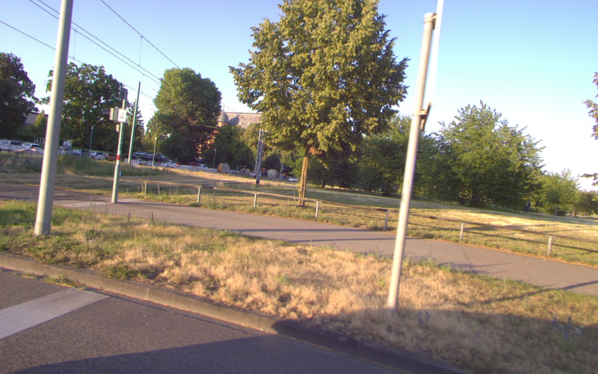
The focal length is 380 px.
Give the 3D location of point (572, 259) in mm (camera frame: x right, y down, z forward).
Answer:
(7509, 1904, 10323)

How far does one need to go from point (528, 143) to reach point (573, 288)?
31252mm

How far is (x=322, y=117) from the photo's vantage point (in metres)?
13.9

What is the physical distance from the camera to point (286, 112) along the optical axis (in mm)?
15995

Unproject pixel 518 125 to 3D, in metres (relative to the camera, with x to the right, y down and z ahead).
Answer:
(20.67, -5.57, 35.50)

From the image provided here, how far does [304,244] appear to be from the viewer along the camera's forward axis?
340 inches

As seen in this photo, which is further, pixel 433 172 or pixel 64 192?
pixel 433 172

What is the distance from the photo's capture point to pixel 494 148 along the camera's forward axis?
111ft

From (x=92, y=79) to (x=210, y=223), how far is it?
226ft

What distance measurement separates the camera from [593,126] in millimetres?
12031

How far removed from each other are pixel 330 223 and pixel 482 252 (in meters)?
4.61

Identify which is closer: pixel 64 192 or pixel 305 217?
pixel 305 217

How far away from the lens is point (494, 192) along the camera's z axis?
111ft

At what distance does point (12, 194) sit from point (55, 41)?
780 cm

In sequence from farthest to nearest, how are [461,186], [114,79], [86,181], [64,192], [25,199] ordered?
[114,79], [461,186], [86,181], [64,192], [25,199]

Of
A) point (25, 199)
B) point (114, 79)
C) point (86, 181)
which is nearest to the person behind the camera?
point (25, 199)

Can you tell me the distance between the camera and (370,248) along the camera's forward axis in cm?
892

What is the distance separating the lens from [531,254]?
10.6m

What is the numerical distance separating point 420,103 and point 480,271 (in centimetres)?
490

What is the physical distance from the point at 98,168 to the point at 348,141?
2058cm

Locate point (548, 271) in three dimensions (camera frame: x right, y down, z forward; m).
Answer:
(5.66, 1.85, 8.54)

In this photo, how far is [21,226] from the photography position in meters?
6.61

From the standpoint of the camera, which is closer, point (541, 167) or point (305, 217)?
point (305, 217)
